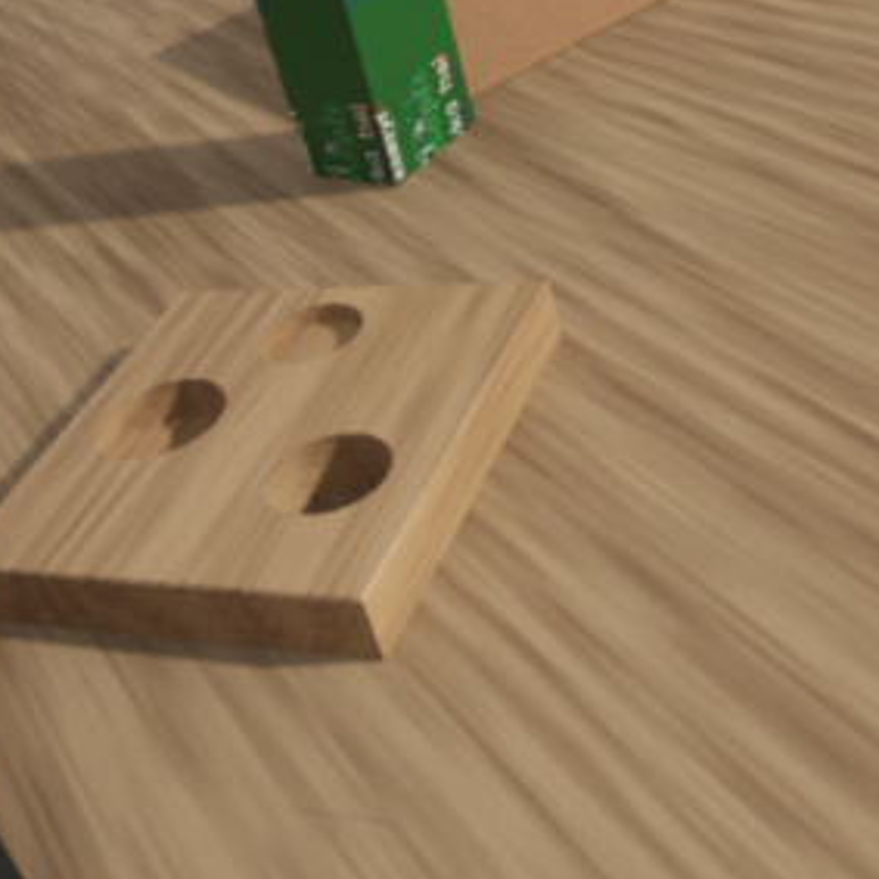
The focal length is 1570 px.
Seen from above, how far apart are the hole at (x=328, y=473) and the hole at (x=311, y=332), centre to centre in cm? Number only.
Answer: 4.5
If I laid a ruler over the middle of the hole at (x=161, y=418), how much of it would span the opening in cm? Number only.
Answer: 2.4
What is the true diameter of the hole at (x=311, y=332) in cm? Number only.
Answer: 1.9
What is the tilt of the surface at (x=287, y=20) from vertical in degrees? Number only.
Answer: 0
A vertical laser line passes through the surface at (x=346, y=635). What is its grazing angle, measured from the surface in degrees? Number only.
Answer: 0
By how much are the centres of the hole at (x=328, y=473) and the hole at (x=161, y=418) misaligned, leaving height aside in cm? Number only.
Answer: 4.2
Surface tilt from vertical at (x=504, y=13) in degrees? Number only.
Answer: 0
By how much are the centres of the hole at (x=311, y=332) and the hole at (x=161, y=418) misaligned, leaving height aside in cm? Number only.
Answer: 3.2
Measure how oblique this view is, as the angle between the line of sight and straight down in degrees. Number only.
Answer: 56
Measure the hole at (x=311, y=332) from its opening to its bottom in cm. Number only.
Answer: 0.4
